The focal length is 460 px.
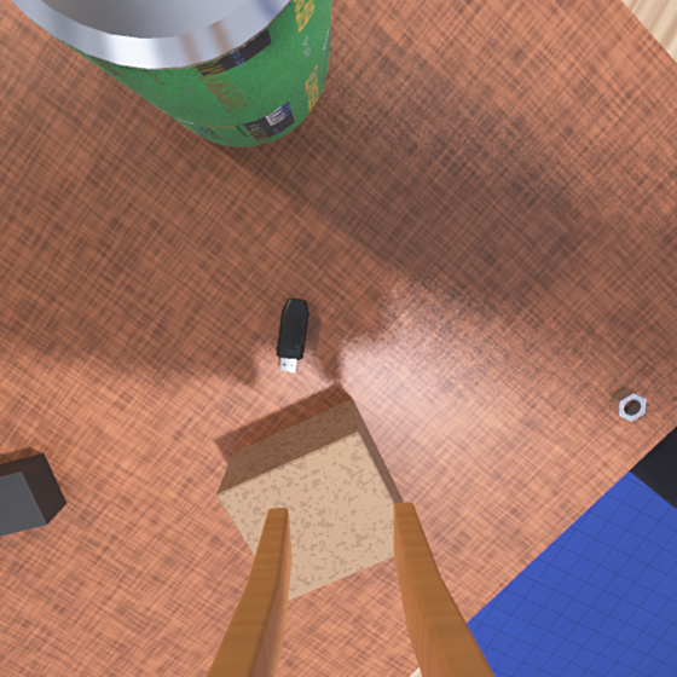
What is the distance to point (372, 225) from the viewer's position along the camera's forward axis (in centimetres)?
20.6

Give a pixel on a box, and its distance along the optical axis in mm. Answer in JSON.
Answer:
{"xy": [317, 496], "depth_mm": 196}

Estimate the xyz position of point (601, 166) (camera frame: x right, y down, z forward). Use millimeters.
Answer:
(116, -76, 203)

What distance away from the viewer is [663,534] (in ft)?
3.441

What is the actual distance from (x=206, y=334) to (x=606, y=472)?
216mm

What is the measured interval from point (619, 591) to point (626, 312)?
1180mm

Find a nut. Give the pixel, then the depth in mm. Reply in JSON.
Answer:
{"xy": [632, 410], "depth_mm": 229}

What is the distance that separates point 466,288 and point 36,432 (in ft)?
0.719

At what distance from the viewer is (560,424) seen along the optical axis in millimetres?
233

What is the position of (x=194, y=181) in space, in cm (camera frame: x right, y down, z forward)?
(-6.3, -6.8, 20.0)

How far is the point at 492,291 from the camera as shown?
21.5 centimetres

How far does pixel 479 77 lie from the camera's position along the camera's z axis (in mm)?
193

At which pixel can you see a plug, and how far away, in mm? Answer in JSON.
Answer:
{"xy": [293, 334], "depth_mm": 210}

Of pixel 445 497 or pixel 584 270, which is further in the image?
pixel 445 497

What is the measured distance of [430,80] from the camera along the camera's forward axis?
193 mm

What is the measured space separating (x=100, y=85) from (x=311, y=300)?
0.406 ft

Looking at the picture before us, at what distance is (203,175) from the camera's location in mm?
199

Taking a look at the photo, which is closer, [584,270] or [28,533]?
[584,270]

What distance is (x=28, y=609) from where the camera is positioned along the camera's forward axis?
251 millimetres
